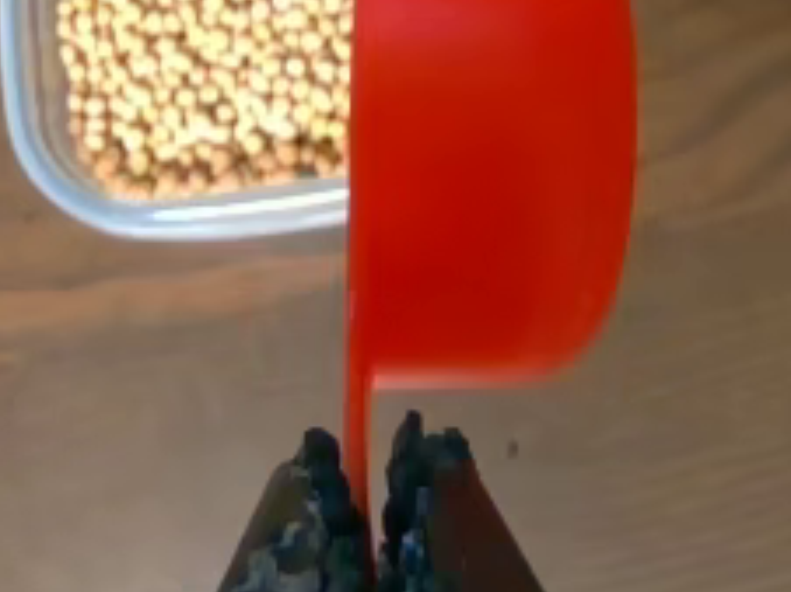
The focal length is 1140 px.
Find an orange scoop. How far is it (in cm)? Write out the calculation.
Position in the image: (495, 47)
Edges: (352, 180), (632, 188)
Size in pixels = √((632 - 352)² + (188 - 180)²) = 280 px
True size ≈ 2.5 cm
Depth = focal length × true size / size in pixels = 1140 × 2.5 / 280 = 10.2 cm
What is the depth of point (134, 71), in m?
0.341
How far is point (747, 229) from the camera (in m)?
0.356
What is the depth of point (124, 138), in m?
0.334
